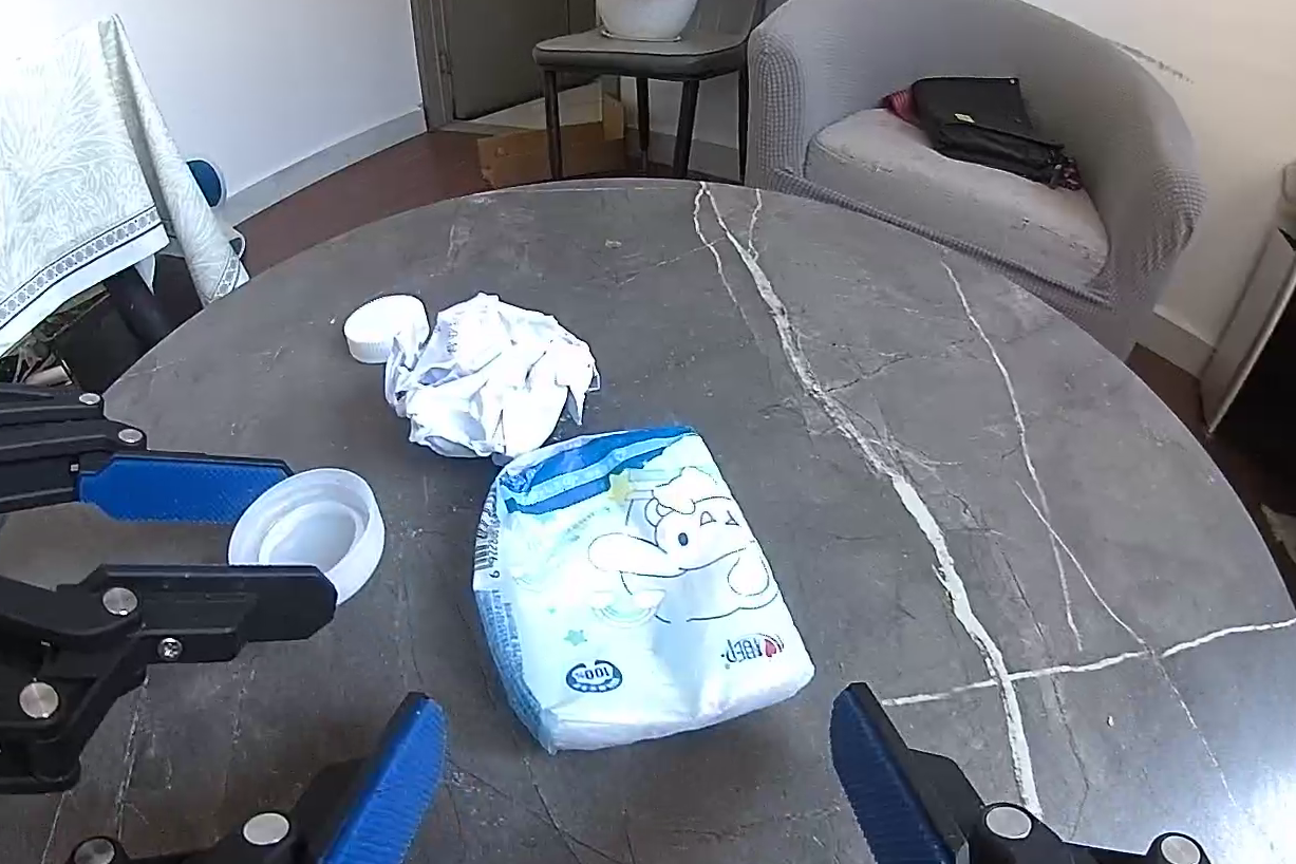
Not the length, the width: how wide is the tissue pack? (Unit: centimetres)

About 6.2 centimetres, judging by the image.

Give a pixel on any lid, and its distance along the optical axis in centimetres.

(311, 540), 14.9 centimetres

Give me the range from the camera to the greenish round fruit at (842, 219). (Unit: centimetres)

I don't see any greenish round fruit in this image.

